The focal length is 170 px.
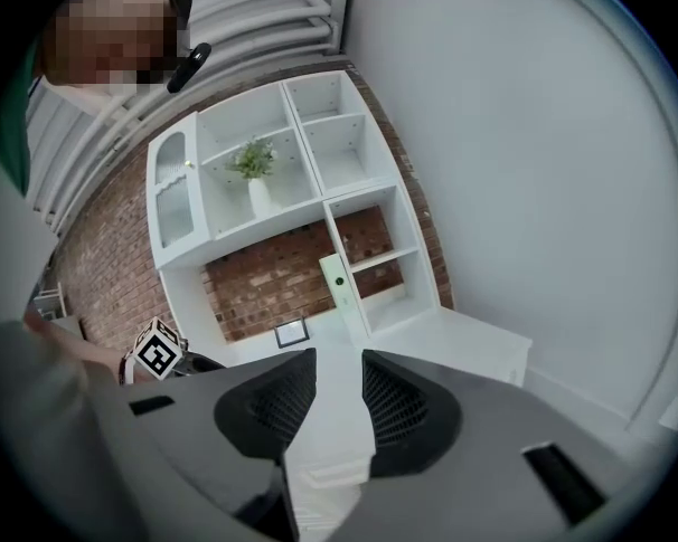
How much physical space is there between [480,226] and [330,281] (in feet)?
2.28

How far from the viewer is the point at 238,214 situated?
74.1 centimetres

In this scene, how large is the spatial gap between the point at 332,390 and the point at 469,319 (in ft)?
1.54

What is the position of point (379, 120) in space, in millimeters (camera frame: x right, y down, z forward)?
(272, -998, 872)

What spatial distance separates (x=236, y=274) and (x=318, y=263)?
449 millimetres

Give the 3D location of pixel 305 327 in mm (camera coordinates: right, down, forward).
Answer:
(-156, 270, 767)

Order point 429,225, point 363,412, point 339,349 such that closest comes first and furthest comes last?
point 363,412, point 339,349, point 429,225

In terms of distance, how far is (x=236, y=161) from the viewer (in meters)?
0.53

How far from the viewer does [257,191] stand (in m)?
0.57

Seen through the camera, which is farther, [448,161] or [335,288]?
[448,161]

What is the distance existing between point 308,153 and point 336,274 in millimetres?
445

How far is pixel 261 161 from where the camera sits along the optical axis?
52.2 cm

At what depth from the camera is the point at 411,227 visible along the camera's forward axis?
1.920ft

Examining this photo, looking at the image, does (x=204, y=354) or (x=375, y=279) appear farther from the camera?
(x=375, y=279)

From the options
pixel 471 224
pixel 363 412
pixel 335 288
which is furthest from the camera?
pixel 471 224

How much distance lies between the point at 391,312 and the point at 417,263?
0.793 feet

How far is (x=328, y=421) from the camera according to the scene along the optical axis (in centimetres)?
29.4

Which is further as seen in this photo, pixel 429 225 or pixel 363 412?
pixel 429 225

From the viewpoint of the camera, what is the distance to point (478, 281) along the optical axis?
711 mm

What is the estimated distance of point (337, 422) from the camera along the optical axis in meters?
0.29

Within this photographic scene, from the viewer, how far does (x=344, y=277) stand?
0.54 meters

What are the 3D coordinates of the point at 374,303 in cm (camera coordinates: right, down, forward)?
(17.5, 16.2, 82.1)

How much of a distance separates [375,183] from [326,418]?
0.71m
